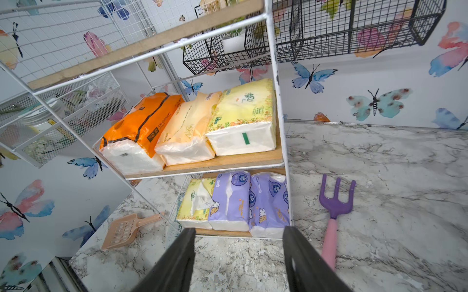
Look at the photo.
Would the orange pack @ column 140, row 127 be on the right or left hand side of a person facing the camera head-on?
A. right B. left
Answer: A
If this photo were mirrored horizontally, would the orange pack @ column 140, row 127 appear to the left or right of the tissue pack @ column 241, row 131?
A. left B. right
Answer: B
